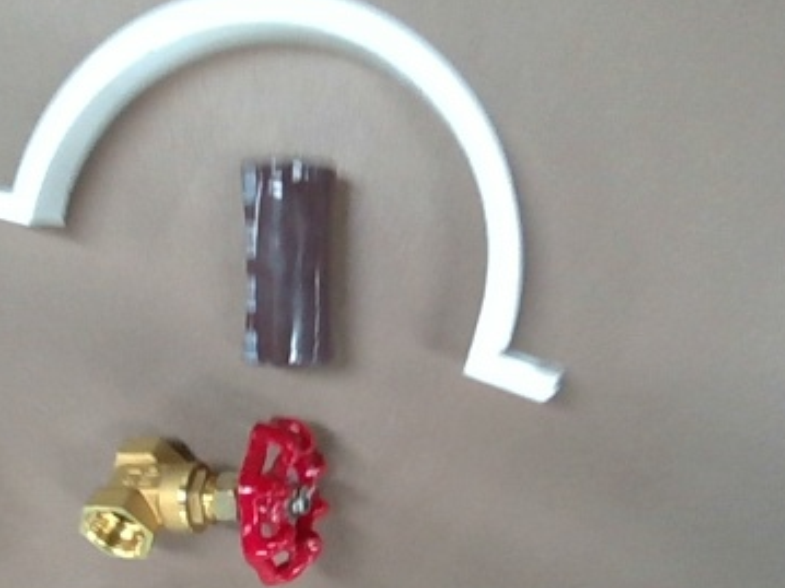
Looking at this image, is the dark cylinder narrow enough for a gripper whose fingers open to 4.4 cm? Answer: Yes
For moving the red handle to the dark cylinder, state the direction in the image: up or down. Answer: Up
Determine whether the red handle must move left or right to become horizontally centred in the image. Answer: Right
